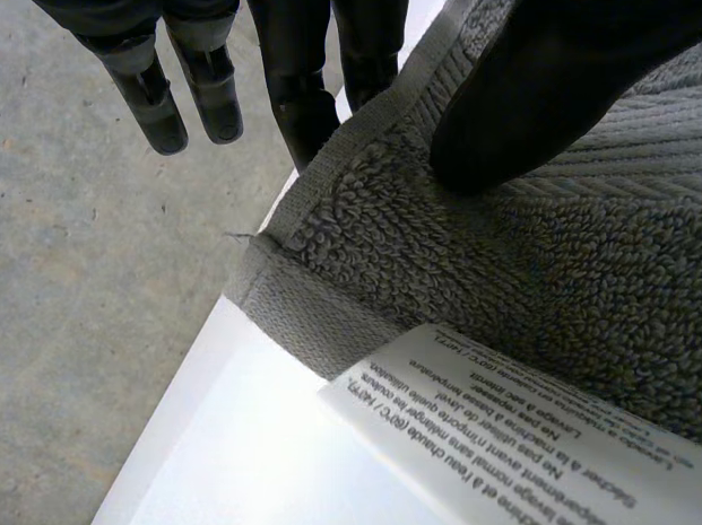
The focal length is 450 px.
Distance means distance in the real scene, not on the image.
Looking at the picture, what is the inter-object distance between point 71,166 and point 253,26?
25.3 centimetres

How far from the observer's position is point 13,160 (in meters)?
0.410

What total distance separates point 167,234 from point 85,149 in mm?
112

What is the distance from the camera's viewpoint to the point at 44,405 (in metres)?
0.429

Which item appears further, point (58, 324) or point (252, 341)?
point (58, 324)

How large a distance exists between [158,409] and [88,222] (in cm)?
20.5

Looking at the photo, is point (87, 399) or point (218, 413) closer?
point (218, 413)

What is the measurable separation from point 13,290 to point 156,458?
210 millimetres

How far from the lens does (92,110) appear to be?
0.438 meters

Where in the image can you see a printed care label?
(521, 439)

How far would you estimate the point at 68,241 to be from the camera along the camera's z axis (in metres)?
0.433

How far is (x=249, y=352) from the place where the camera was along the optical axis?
1.068 ft

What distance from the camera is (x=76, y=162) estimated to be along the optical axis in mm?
433

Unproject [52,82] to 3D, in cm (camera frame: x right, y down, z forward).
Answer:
(-28.4, -17.1, 42.2)

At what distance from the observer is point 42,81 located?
1.373 ft

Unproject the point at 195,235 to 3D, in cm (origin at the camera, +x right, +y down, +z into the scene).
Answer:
(-17.2, -3.0, 48.9)

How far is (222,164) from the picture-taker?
500 millimetres
